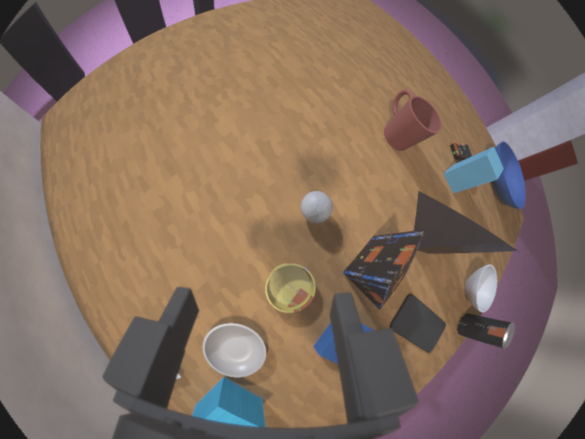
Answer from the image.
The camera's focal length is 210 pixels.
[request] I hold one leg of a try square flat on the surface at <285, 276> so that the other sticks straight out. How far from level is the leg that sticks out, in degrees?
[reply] 90
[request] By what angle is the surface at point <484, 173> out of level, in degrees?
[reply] 90
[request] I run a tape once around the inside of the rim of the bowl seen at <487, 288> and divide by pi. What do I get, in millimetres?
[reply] 97
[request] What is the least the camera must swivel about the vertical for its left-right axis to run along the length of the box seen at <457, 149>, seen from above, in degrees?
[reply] 9
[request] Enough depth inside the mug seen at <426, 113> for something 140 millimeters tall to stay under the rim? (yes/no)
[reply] no
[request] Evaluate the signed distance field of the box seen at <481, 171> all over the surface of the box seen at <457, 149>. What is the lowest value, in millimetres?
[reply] 18
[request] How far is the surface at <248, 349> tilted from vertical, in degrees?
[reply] 87
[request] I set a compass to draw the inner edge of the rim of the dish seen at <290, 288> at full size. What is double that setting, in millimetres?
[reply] 62
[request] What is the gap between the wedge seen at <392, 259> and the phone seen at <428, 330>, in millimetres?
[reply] 28
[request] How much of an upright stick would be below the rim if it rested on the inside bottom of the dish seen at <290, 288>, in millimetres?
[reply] 16
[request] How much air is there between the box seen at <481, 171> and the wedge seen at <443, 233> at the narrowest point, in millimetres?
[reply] 67
